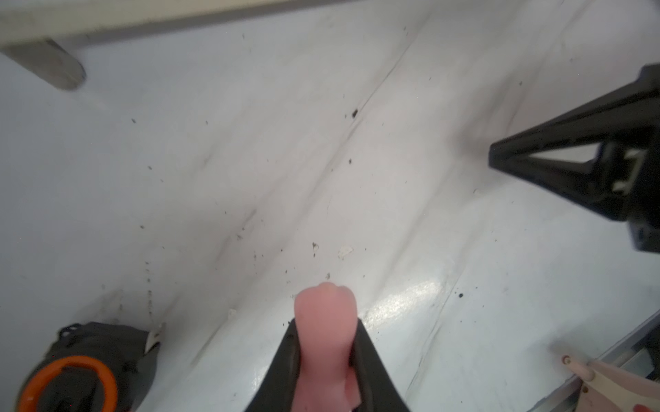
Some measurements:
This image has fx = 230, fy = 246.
### What is the distance between the camera and point [320, 363]?
Approx. 7.8cm

### I'd like the distance from the camera to point [358, 185].
Approx. 19.8cm

### What is the Euclidean distance between point [442, 395] and point [71, 255]?
Approx. 29.2cm

### Find the distance between point [71, 255] and the camera.
Approx. 15.7cm

### Pick the farther one: point [583, 193] or point [424, 327].
Point [424, 327]

### How far is point [583, 193] from point [424, 327]?
Approx. 14.1cm

